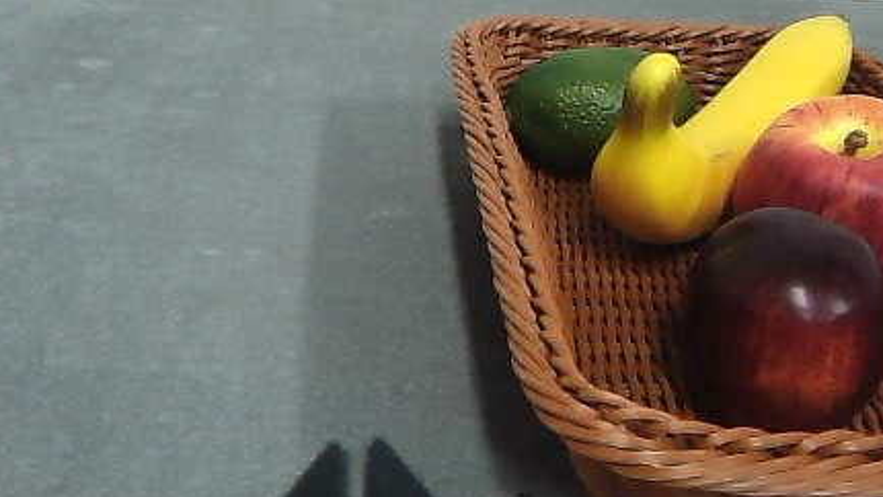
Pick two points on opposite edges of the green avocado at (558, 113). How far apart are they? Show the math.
True size ≈ 5.6 cm
Edges: (534, 162), (591, 48)
Apparent size = √((591 - 534)² + (162 - 48)²) = 127 px
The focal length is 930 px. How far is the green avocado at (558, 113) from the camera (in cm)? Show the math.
Depth = focal length × true size / apparent size = 930 × 5.6 / 127 = 41.0 cm
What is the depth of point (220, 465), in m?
0.278
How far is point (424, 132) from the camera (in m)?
0.477
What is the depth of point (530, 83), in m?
0.418
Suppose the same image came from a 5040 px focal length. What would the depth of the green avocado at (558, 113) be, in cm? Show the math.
Depth = focal length × true size / apparent size = 5040 × 5.6 / 127 = 222.2 cm
